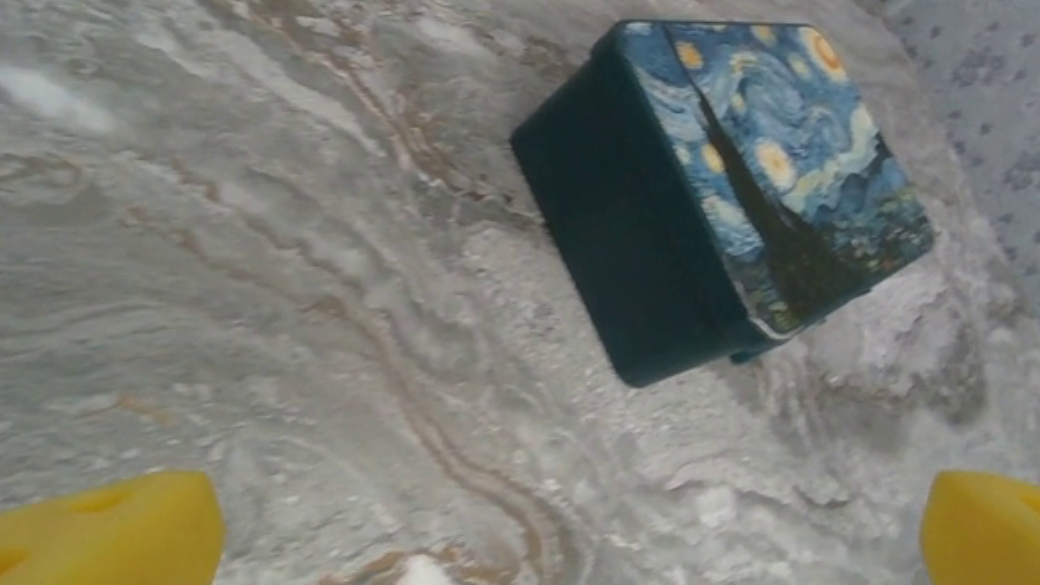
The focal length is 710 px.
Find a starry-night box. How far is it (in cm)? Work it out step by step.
Position in the image: (724, 195)
Endpoints: (636, 23), (791, 333)
Size in pixels = √((791 - 636)² + (333 - 23)²) = 347 px
Real size ≈ 12.5 cm
Depth = focal length × real size / size in pixels = 710 × 12.5 / 347 = 25.6 cm
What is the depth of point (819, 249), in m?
0.274
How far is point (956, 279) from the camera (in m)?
0.524
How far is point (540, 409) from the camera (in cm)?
25.9
